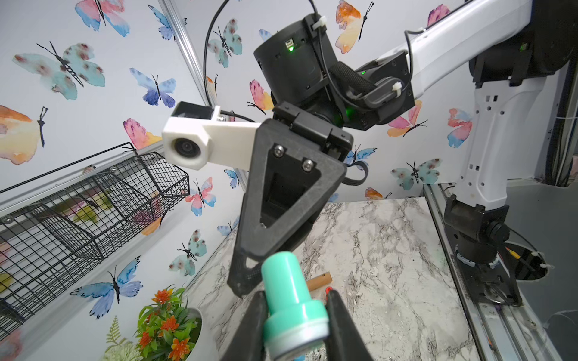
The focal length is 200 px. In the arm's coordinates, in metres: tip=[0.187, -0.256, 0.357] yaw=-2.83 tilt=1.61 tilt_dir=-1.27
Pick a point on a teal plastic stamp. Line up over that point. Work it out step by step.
Teal plastic stamp: at (286, 281)
Where the gripper would land: (292, 298)
Gap right in the image ≈ 0.004 m
Gap up in the image ≈ -0.005 m (as if seen from straight overhead; perspective puts the point's pixel above the landing spot)
Image right, in the arm's axes = (cos(yaw), sin(yaw)) = (cos(-2.83), sin(-2.83)) = (-0.952, -0.307)
Image up, in the arm's axes = (-sin(yaw), cos(yaw)) = (0.307, -0.952)
Move = gap right × image right + gap up × image up = 0.004 × (-0.952, -0.307) + (-0.005) × (0.307, -0.952) = (-0.005, 0.004) m
New position = tip + move = (0.187, -0.256) + (-0.005, 0.004) = (0.182, -0.252) m
Distance to move = √((-0.005)² + 0.004²) = 0.006 m
Lined up to begin with (within 0.02 m)? 0.006 < 0.02, so yes
